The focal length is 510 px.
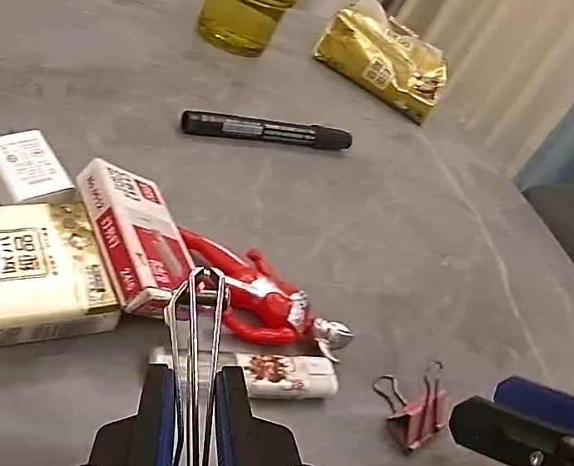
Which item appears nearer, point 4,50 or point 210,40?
point 4,50

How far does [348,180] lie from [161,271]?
0.206 metres

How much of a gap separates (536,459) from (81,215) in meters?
0.195

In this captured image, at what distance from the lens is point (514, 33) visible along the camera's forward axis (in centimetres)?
154.6

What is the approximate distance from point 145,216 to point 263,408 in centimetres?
9.3

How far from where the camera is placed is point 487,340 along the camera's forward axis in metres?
0.315

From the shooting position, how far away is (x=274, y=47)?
48.3cm

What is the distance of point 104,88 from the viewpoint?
0.307 metres

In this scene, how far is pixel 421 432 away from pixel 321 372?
0.209 ft

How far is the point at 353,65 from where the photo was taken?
493 mm

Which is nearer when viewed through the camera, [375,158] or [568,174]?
[375,158]

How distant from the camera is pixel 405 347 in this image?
27.2 centimetres

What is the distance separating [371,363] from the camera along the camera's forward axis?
0.251 m

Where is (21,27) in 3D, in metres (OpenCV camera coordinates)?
(-0.189, -0.156, 0.318)

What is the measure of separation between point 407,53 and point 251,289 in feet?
1.255

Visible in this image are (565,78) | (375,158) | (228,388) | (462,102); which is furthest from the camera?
(462,102)

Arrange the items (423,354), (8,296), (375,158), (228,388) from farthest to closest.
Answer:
(375,158) > (423,354) > (8,296) > (228,388)

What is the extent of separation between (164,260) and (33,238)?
51 mm

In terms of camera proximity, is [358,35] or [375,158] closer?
[375,158]

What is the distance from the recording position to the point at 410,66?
50.1 cm

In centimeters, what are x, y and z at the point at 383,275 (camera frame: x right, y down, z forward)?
(5.9, 2.5, 30.6)

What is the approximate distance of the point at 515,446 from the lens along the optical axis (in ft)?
0.515

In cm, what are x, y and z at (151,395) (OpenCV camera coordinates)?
(-2.8, 3.5, 10.2)
